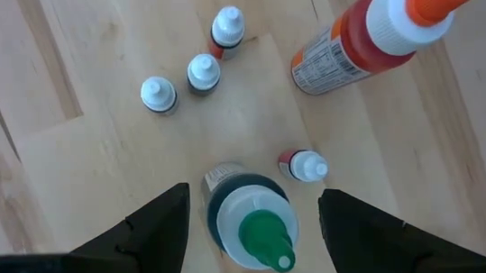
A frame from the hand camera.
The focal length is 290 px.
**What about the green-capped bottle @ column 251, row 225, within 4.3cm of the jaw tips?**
yes

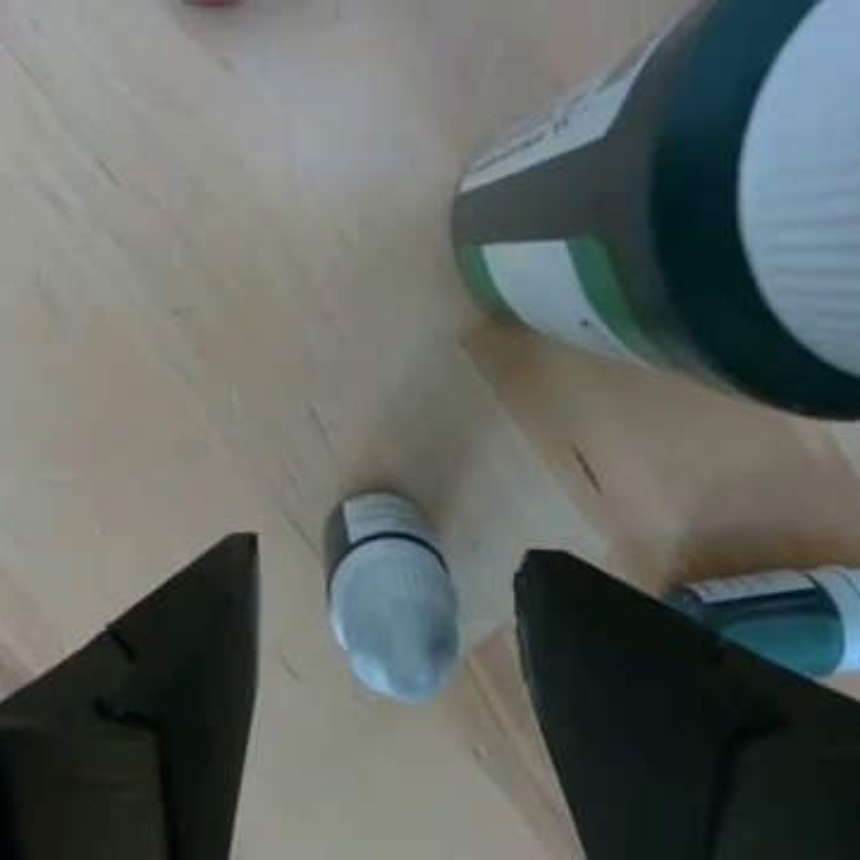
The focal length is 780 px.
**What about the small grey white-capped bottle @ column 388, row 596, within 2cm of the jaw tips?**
yes

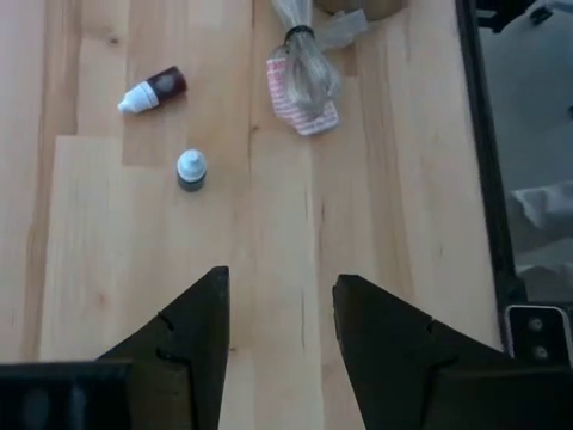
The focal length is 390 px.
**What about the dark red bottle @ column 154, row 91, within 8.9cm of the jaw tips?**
no

